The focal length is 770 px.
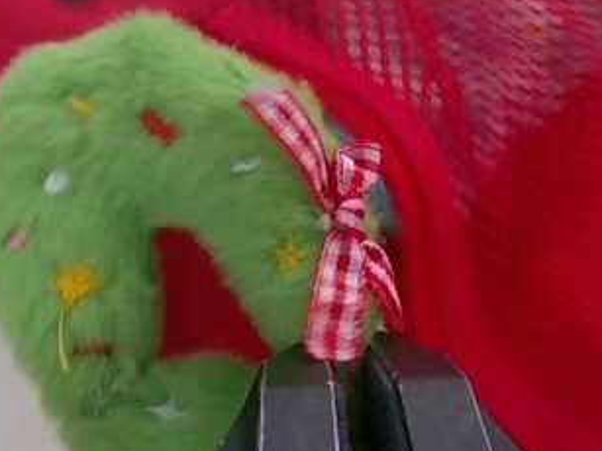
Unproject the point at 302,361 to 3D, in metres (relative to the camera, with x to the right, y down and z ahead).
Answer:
(0.000, 0.016, 0.088)

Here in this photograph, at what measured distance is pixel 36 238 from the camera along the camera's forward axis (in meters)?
0.104

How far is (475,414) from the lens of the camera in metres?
0.072

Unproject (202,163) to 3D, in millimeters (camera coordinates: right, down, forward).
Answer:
(-13, -8, 103)

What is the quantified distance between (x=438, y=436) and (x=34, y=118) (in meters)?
0.070

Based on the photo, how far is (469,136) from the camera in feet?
0.493

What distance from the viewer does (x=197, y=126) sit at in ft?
0.338

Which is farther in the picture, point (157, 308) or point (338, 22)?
point (338, 22)

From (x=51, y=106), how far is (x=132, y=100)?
0.037 ft

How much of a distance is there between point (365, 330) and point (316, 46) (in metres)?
0.079

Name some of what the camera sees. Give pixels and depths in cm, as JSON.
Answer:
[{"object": "red checked bow", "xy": [336, 255], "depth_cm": 9.4}, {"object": "fuzzy green wreath", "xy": [124, 283], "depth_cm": 10.7}]

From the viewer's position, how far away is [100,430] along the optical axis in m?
0.103

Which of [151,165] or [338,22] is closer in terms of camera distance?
[151,165]

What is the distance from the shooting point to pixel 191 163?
10.4cm

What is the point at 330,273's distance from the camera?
92 mm

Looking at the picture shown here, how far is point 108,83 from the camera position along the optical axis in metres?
0.107
